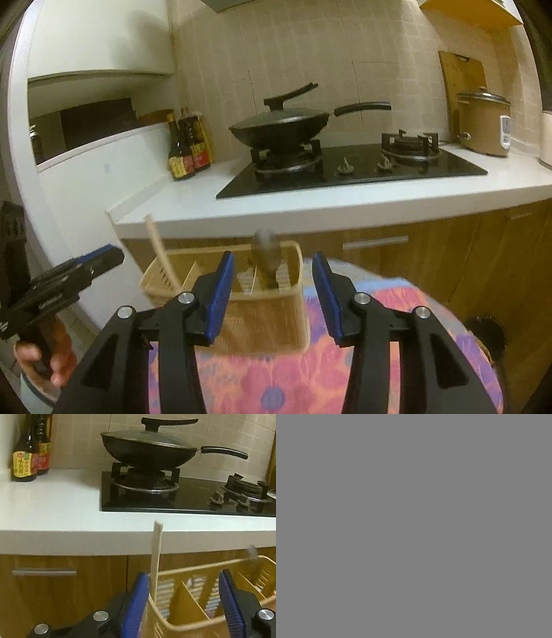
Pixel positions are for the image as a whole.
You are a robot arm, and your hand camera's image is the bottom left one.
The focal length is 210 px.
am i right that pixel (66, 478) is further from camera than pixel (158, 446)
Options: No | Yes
Yes
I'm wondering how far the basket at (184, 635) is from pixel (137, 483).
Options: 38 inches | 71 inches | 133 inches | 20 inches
20 inches
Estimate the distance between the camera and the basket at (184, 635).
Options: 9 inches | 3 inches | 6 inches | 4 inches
6 inches
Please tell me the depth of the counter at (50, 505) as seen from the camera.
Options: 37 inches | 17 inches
17 inches
